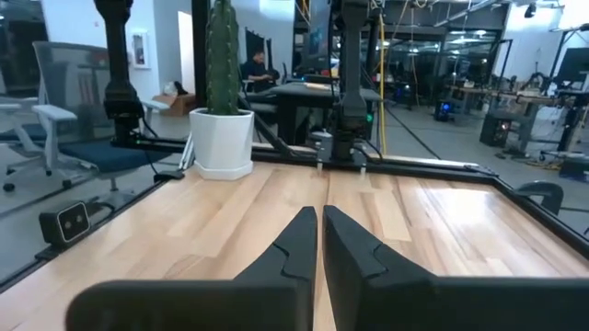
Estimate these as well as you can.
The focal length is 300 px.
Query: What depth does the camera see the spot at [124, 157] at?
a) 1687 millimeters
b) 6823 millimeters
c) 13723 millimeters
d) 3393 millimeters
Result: a) 1687 millimeters
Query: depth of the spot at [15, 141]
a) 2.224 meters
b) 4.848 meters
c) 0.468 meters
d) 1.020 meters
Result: a) 2.224 meters
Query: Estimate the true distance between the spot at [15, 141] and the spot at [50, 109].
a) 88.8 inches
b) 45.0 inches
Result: b) 45.0 inches
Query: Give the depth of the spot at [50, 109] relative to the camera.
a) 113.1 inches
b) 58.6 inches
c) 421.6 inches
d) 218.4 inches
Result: b) 58.6 inches
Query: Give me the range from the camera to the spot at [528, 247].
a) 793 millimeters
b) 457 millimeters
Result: b) 457 millimeters
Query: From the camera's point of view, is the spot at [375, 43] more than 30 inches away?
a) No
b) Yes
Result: b) Yes
